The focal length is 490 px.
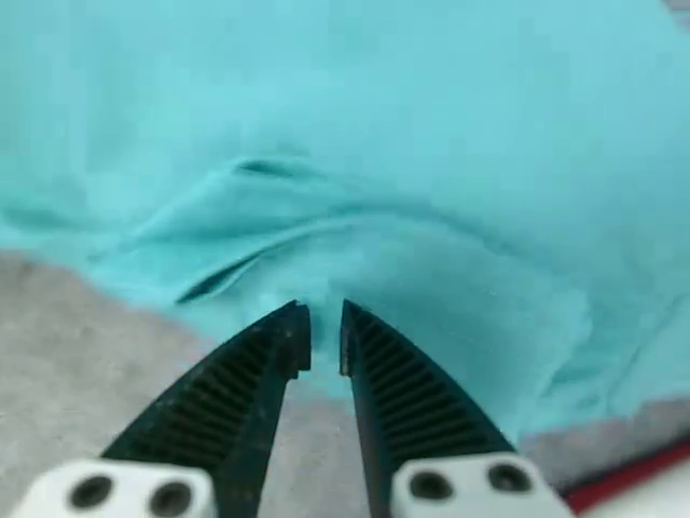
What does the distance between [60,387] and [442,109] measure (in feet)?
0.561

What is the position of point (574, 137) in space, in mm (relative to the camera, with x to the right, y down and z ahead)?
(57, -28, 119)

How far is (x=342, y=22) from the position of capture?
0.111m

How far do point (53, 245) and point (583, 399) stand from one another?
0.173 metres

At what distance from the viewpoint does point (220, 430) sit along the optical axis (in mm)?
88

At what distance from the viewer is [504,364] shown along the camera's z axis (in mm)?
152

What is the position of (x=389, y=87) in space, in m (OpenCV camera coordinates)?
(0.012, -0.040, 0.118)

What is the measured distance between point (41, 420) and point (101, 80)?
0.148 meters

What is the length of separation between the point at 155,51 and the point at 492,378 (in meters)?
0.133

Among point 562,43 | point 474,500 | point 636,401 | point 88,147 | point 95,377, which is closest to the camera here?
point 474,500

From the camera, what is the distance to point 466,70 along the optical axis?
0.373 feet

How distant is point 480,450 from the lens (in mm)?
83

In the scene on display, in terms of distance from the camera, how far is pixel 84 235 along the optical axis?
0.145 m

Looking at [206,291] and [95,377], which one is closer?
[206,291]

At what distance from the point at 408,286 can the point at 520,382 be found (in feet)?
0.166

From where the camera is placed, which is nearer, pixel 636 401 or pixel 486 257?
pixel 486 257

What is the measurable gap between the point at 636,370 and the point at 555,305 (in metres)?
0.037

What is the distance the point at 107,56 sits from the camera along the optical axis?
0.397 feet

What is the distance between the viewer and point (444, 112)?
0.391ft

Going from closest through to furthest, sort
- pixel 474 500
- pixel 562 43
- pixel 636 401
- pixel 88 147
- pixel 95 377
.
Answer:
pixel 474 500
pixel 562 43
pixel 88 147
pixel 636 401
pixel 95 377

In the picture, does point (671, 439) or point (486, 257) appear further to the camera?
point (671, 439)

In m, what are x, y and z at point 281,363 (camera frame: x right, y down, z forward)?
(-0.013, 0.025, 0.113)

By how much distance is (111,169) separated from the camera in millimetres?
134
